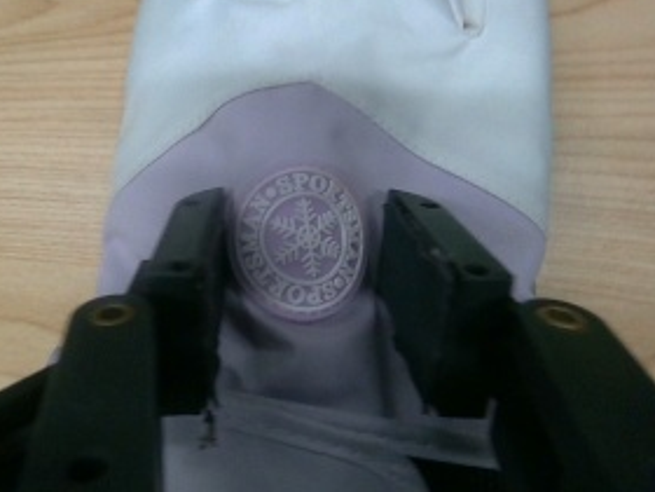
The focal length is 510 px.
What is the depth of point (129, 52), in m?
0.15
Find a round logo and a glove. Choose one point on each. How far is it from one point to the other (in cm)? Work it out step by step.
Round logo: pixel (298, 230), depth ≈ 9.9 cm
Glove: pixel (340, 76), depth ≈ 12.2 cm
Offset in the image plane ≈ 3.8 cm
Depth offset = 12.2 - 9.9 = 2.3 cm
Distance = √(offset in the image plane² + depth offset²) = √(3.8² + 2.3²) = 4.4 cm
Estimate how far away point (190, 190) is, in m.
0.11
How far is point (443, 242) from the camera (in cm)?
7.9
